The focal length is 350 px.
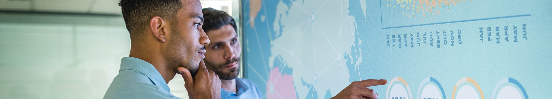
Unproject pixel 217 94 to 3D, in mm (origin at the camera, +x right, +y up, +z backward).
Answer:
(-173, -133, -1034)

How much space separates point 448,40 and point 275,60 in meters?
0.94

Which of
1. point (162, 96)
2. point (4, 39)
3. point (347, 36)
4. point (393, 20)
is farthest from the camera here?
point (4, 39)

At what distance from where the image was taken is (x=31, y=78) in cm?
226

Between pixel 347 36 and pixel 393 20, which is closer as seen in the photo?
pixel 393 20

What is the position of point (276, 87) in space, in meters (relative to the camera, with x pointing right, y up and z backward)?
(0.00, -0.18, -1.65)

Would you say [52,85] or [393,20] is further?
[52,85]

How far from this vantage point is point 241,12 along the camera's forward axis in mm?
2029

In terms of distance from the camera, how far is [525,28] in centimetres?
67

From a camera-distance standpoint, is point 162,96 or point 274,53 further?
point 274,53

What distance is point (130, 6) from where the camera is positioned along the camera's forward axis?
35.7 inches

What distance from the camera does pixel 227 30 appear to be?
154 cm

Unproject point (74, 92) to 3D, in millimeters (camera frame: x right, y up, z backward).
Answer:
(-1359, -287, -2354)

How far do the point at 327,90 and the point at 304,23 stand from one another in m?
0.30

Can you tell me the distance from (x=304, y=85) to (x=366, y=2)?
48 cm

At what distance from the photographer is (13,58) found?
87.8 inches

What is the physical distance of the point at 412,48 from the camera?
92 cm

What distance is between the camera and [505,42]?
0.70m

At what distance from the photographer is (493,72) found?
0.73 meters

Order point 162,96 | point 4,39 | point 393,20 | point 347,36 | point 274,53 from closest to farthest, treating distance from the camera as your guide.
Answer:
1. point 162,96
2. point 393,20
3. point 347,36
4. point 274,53
5. point 4,39

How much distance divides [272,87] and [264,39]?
24cm

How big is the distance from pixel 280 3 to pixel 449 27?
0.87 m

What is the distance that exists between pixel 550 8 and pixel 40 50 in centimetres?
264
